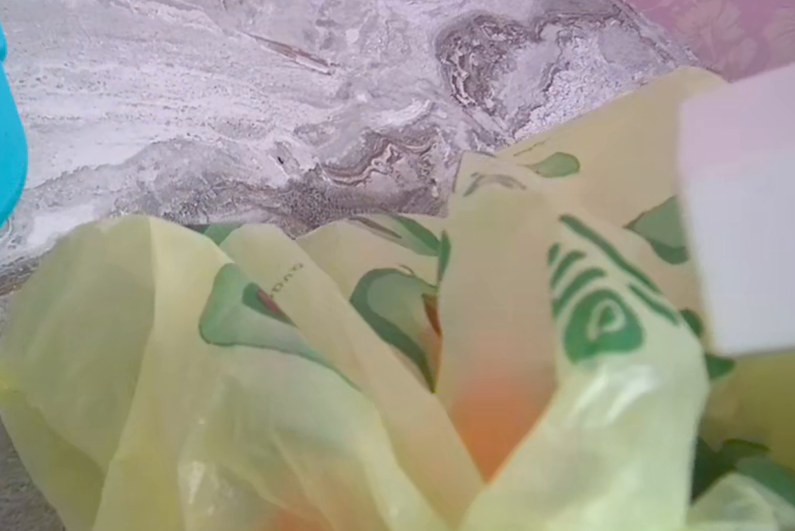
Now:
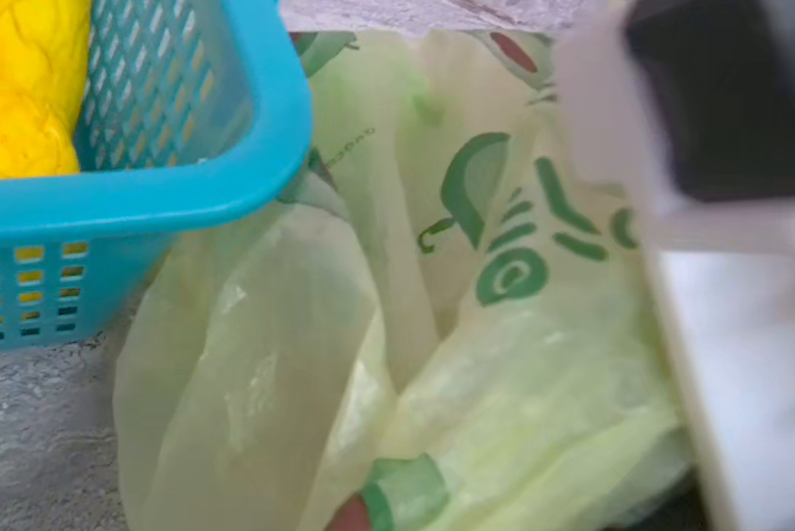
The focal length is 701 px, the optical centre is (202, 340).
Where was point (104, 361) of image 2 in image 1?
out of view
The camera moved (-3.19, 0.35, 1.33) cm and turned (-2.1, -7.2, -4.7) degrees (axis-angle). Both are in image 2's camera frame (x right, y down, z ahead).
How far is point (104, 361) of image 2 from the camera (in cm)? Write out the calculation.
Same point in image 1: out of view, so can't triangulate
Estimated depth ≈ 23.6 cm
